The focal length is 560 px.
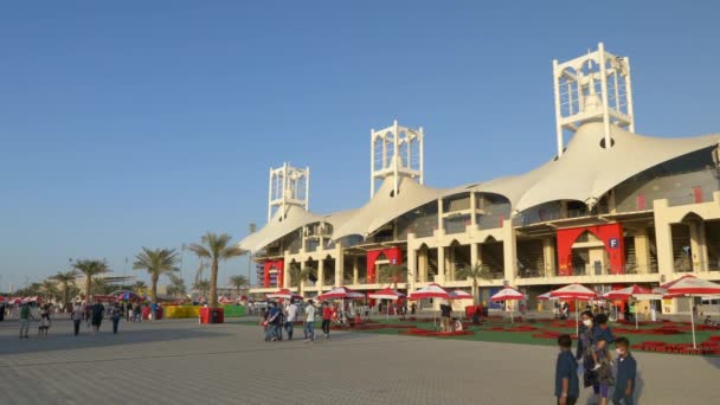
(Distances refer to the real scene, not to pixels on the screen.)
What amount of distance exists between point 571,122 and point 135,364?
53.2m

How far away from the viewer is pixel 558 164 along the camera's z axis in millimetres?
53844

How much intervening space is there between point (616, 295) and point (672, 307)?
1675 cm

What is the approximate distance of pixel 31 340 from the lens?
20.4 metres

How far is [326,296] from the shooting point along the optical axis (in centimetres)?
3198

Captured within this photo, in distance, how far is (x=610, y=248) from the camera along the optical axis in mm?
46531

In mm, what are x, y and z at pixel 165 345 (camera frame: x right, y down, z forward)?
(-6353, 4654, 18406)

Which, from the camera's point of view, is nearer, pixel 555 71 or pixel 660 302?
pixel 660 302

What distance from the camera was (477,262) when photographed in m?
55.0

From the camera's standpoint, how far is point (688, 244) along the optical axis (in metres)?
48.0

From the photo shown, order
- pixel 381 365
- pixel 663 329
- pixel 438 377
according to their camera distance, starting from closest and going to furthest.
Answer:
pixel 438 377 < pixel 381 365 < pixel 663 329

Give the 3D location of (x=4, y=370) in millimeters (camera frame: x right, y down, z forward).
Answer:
(-7453, 3510, 11820)

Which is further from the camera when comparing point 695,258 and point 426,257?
point 426,257

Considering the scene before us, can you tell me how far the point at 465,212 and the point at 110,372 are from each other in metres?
51.7

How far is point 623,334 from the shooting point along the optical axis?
23672mm

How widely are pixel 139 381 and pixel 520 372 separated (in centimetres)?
771

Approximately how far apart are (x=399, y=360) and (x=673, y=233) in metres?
41.2

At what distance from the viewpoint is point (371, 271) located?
2766 inches

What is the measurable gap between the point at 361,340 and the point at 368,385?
1121 centimetres

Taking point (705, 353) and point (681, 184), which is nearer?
point (705, 353)

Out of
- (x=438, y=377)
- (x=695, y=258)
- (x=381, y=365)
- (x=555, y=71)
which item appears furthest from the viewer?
(x=555, y=71)

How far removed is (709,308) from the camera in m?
41.4

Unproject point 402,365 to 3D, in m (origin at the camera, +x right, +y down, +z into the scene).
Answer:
(1.00, 3.87, 13.40)
